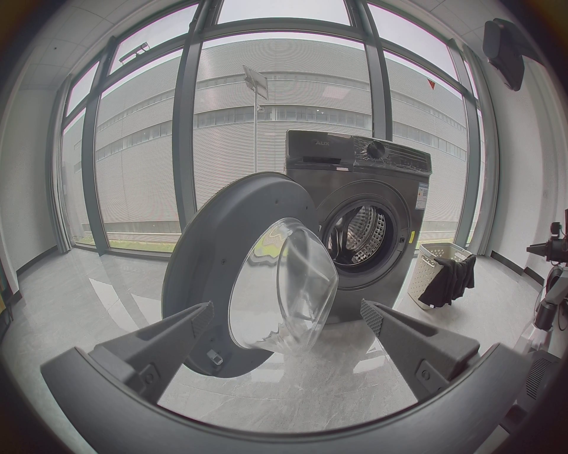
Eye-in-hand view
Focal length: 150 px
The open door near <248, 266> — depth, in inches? 8.5 in
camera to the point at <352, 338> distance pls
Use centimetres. 58.8 cm
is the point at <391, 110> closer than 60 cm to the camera no
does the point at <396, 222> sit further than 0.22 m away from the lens yes
